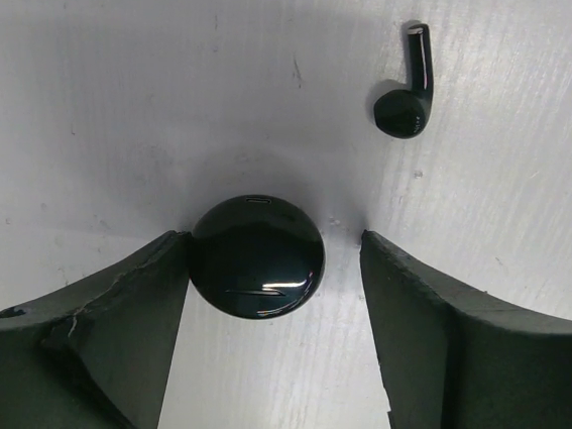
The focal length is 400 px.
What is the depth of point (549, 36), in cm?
11.5
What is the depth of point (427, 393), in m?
0.08
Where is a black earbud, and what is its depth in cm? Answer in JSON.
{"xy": [401, 113], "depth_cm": 12.0}
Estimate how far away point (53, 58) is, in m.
0.12
